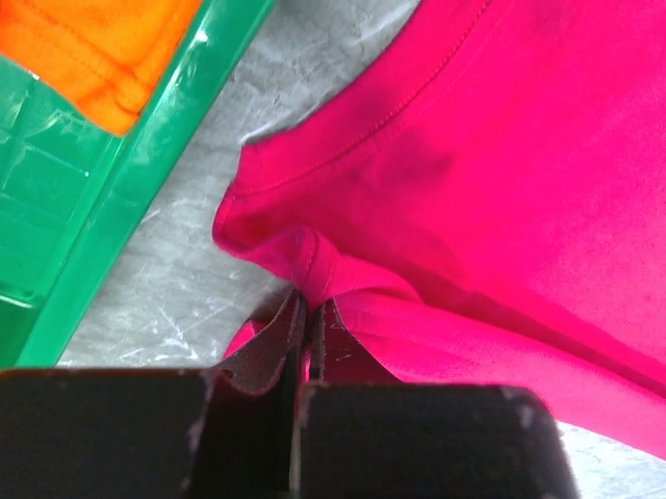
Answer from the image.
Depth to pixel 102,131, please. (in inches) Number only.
5.9

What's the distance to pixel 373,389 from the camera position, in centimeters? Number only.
3.3

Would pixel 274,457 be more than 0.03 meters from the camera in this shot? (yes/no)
Yes.

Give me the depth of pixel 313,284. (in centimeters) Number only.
14.1

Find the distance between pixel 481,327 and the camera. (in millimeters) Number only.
238

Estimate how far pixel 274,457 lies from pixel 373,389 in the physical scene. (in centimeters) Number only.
3.7

